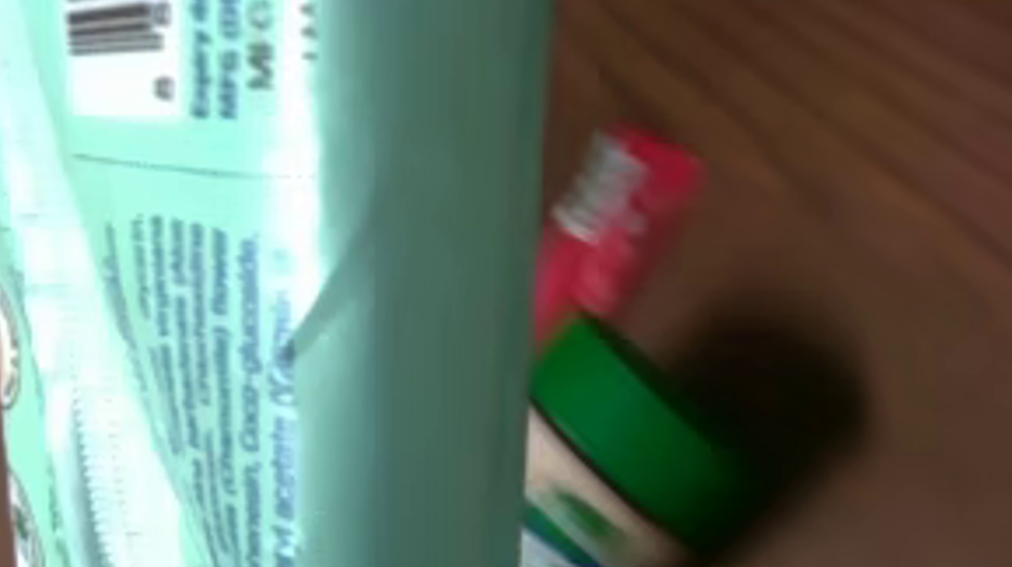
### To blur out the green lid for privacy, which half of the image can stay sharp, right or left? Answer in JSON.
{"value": "left"}

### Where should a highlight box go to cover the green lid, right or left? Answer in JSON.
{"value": "right"}

